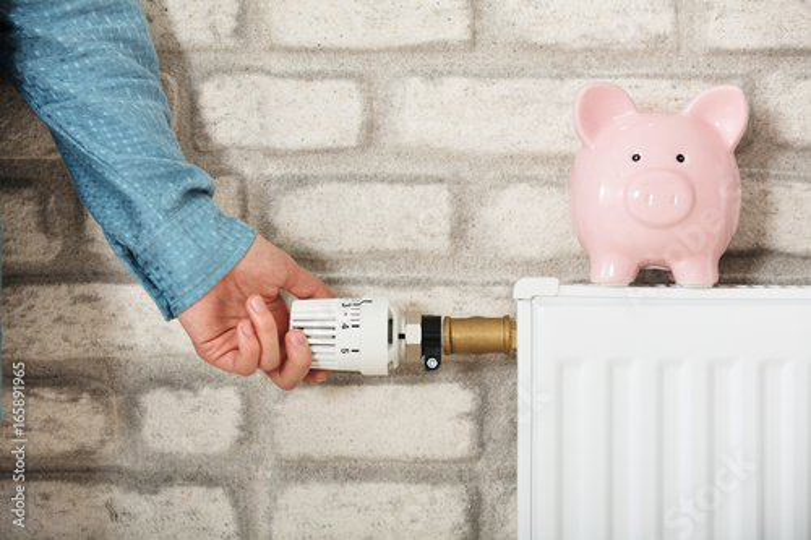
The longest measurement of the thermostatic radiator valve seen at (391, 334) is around 5.8 in.
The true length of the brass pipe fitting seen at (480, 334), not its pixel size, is 1.9 in.
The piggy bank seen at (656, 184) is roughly 4.3 in across.
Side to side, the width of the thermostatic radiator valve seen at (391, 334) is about 1.8 in.
